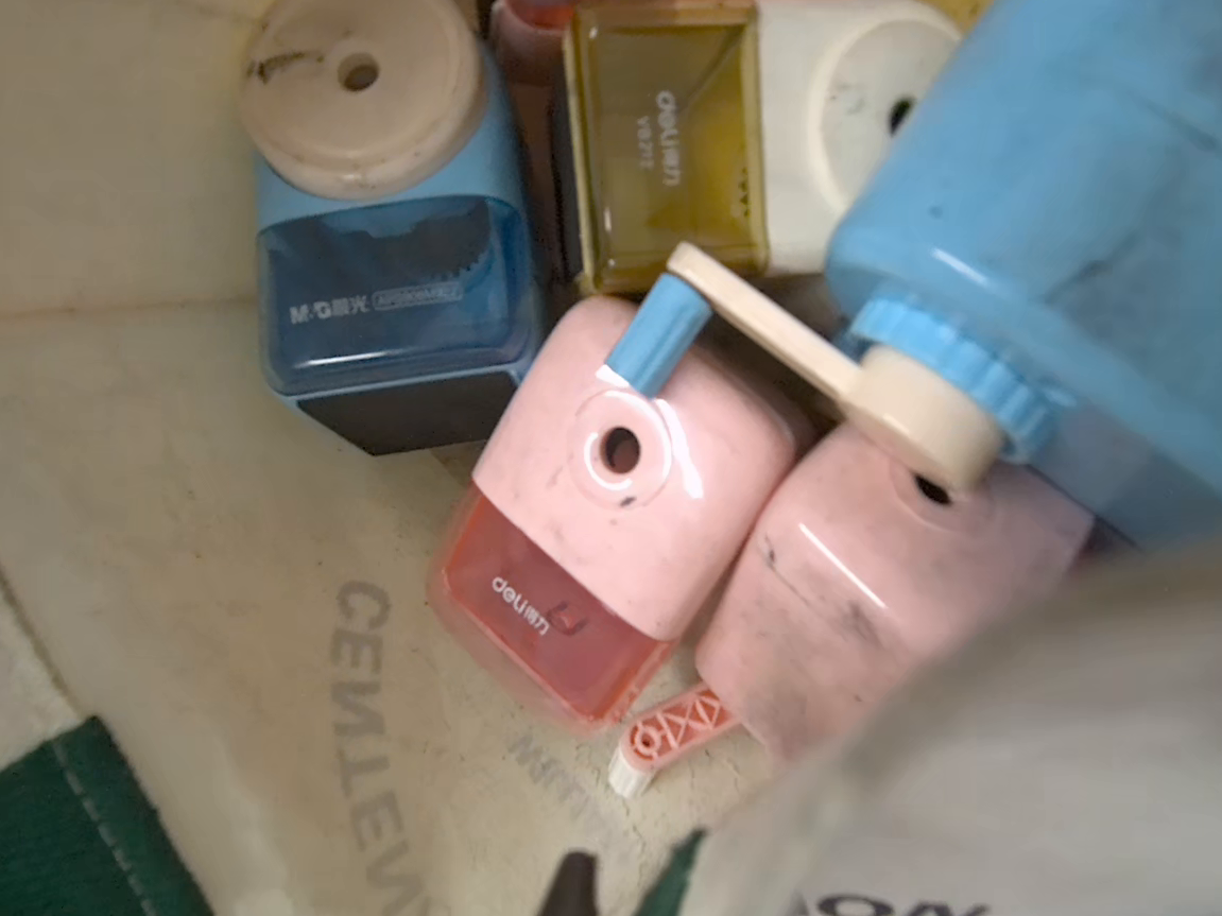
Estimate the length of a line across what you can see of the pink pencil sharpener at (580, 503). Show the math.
Real span ≈ 4.6 cm
Endpoints: (486, 446), (715, 585)
Span in pixels = √((715 - 486)² + (585 - 446)²) = 268 px
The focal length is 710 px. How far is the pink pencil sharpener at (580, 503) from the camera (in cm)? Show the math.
Distance from the camera = focal length · real span / span in pixels = 710 · 4.6 / 268 = 12.2 cm
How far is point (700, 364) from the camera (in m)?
0.121
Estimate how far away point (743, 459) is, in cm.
11.8
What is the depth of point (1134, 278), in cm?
8.4
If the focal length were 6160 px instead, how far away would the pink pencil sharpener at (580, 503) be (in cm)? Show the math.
Distance from the camera = focal length · real span / span in pixels = 6160 · 4.6 / 268 = 105.7 cm
